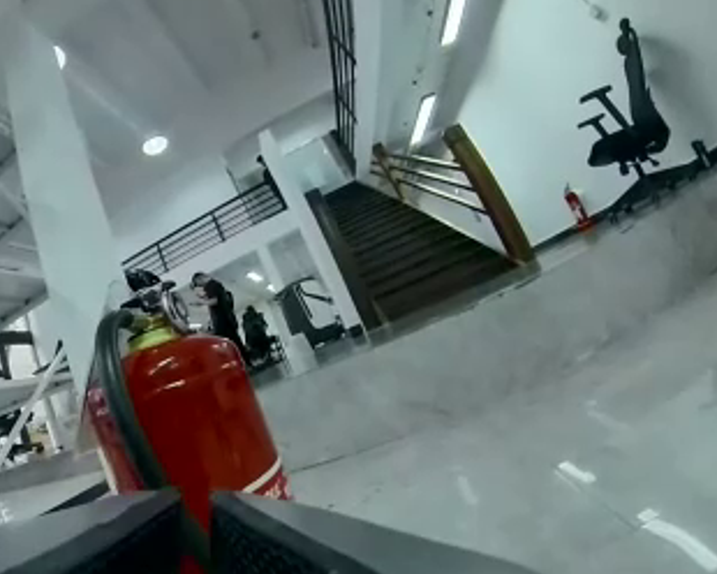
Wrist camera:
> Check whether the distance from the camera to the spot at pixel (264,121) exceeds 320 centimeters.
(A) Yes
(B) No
(A) Yes
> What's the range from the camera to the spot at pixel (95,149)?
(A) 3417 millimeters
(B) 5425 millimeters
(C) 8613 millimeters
(B) 5425 millimeters
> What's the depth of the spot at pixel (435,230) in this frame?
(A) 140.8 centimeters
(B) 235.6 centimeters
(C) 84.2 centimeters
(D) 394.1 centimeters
(D) 394.1 centimeters
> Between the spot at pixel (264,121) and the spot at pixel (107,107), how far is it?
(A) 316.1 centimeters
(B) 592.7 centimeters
(A) 316.1 centimeters
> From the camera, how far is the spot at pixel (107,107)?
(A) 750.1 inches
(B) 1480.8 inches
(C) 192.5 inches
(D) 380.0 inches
(C) 192.5 inches
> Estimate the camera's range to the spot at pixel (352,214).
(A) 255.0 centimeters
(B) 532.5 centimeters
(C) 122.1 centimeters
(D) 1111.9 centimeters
(B) 532.5 centimeters
